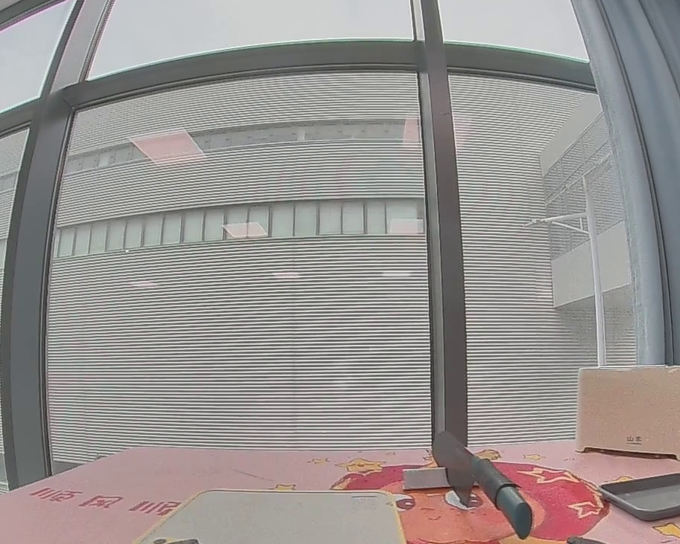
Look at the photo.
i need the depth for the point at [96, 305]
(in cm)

129.8 centimeters

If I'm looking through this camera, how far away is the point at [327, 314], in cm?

122.5 centimeters

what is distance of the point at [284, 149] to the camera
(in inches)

53.6 inches

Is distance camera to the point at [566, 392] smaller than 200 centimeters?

Yes

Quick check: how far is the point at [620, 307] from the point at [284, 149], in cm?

126.9 centimeters

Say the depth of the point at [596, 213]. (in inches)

47.3 inches

